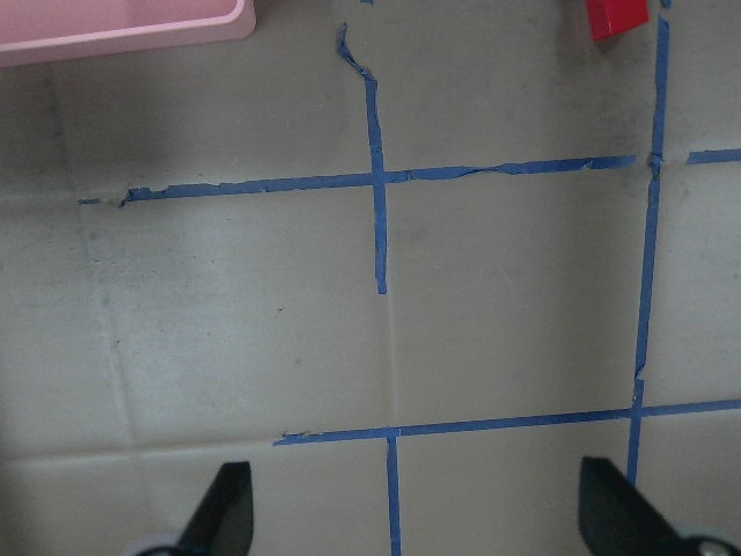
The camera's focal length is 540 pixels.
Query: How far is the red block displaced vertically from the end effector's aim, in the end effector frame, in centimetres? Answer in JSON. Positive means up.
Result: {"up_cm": 22.6}
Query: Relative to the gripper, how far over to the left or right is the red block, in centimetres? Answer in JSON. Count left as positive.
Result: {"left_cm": -16.2}
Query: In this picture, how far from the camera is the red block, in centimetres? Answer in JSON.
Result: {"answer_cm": 39.6}
